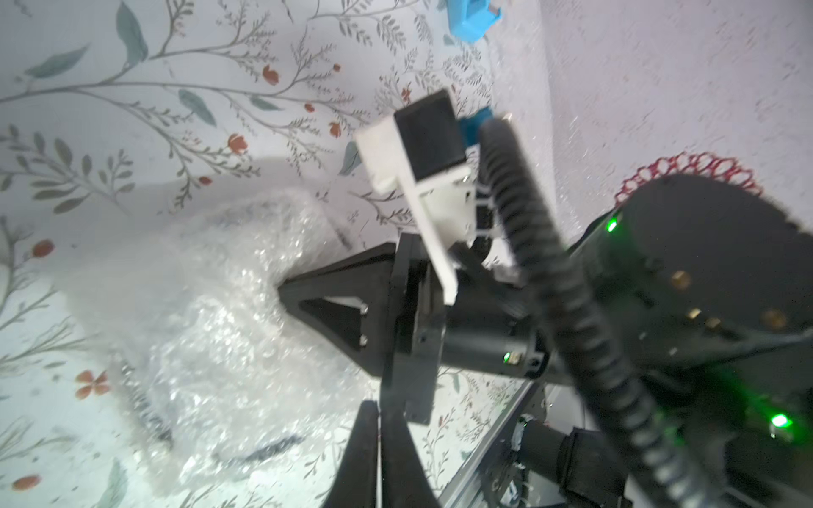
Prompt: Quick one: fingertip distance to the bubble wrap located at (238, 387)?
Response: 4.4 inches.

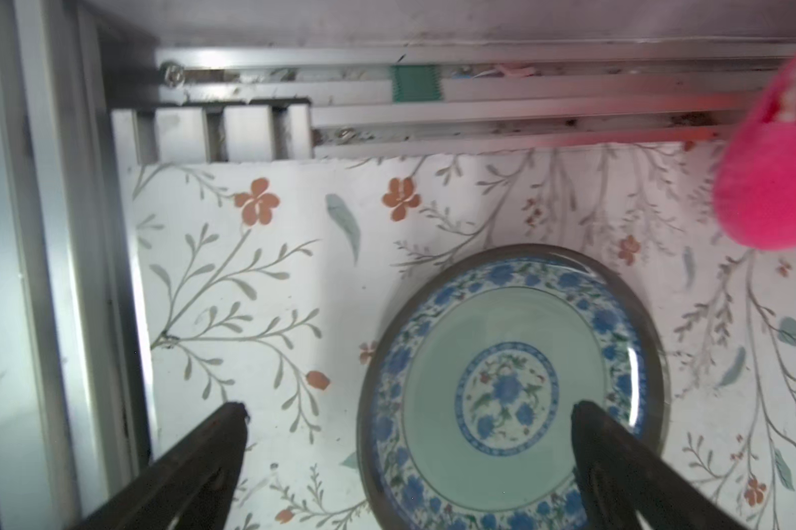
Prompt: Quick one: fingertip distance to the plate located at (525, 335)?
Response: 3.4 inches.

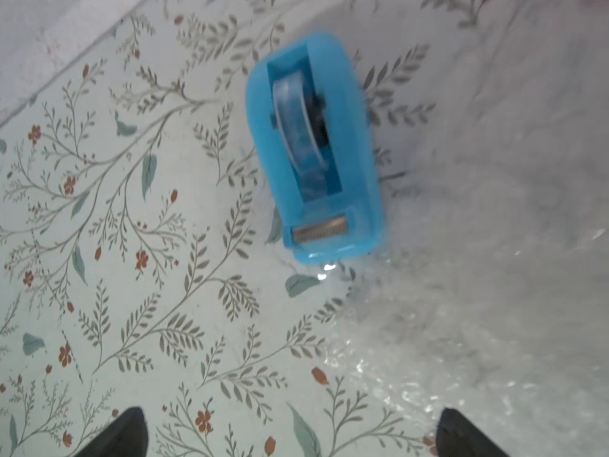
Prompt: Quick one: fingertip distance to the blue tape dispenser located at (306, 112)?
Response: 4.5 inches.

